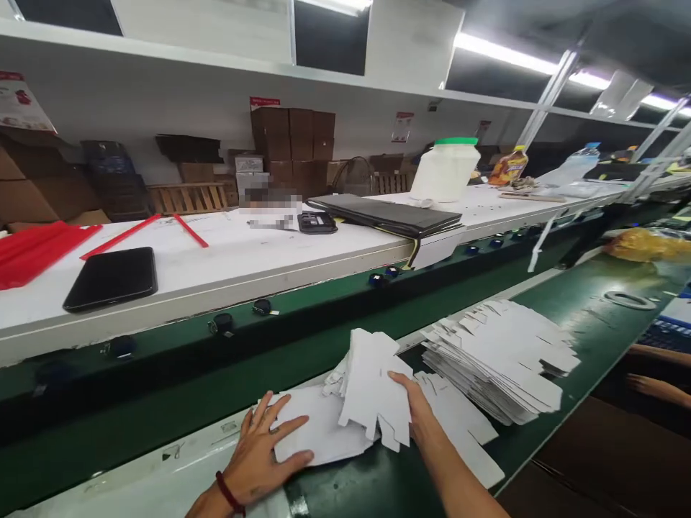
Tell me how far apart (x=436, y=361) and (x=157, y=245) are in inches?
29.05

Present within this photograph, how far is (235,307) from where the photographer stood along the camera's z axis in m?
0.731

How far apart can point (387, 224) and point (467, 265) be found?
3.224 ft

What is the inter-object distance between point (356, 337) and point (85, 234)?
63.1cm

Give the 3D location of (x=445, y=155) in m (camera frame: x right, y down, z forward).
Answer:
(0.258, -0.364, 0.667)

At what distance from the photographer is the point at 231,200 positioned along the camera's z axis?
312.5cm

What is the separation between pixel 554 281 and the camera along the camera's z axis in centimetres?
124.0

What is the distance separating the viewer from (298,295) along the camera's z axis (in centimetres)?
86.0

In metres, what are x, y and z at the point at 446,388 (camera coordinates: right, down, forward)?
(0.229, 0.401, 0.580)

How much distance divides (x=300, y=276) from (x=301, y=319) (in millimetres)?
259

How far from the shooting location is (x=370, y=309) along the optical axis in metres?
0.855

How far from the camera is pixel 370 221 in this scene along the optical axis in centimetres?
45.7

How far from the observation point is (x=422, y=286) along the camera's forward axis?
3.363 feet

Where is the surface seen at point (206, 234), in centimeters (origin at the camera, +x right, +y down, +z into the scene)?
(-26.2, -6.1, 38.7)

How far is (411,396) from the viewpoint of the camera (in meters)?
0.448

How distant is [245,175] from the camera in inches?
118.68
